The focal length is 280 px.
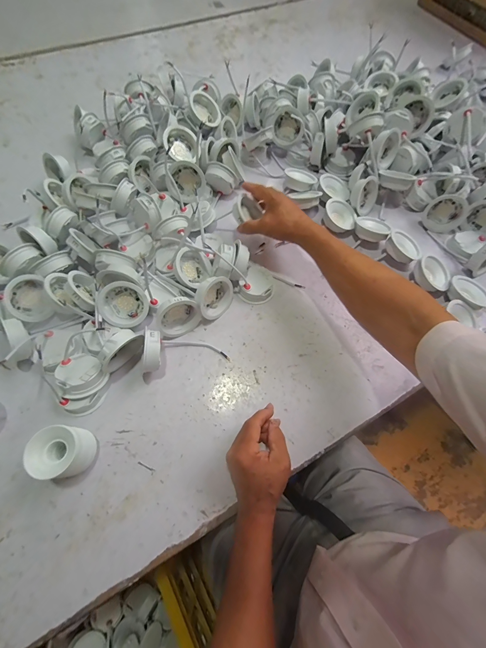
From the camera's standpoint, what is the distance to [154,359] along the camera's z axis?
391 mm

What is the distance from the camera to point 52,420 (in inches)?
15.84

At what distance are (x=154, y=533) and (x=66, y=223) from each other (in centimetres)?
49.5

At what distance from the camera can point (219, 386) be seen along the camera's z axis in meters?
0.428

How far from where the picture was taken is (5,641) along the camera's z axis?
311 millimetres

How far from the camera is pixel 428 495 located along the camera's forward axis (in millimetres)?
1028

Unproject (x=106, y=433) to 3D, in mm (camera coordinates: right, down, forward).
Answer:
(-195, 157, 397)

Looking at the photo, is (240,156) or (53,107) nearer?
(240,156)

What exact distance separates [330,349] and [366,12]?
4.042ft

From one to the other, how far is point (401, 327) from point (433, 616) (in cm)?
25.1

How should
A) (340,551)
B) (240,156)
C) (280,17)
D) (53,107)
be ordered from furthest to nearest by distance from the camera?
(280,17), (53,107), (240,156), (340,551)

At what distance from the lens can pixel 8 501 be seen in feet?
1.183

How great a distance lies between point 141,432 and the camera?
401 millimetres

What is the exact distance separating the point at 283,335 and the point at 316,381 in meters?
0.091

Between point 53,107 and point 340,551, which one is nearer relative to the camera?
point 340,551

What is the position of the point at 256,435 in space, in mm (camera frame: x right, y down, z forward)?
(16, 139, 345)

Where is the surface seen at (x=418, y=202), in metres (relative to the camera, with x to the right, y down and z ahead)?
(0.355, -0.246, 0.562)

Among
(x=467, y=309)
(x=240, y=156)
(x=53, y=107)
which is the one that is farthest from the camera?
(x=53, y=107)

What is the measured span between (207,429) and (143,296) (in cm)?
22.4

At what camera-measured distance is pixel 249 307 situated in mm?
485

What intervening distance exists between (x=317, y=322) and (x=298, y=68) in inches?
30.51

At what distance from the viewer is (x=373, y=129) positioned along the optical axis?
55.2cm

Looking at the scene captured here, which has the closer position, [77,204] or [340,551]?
[340,551]
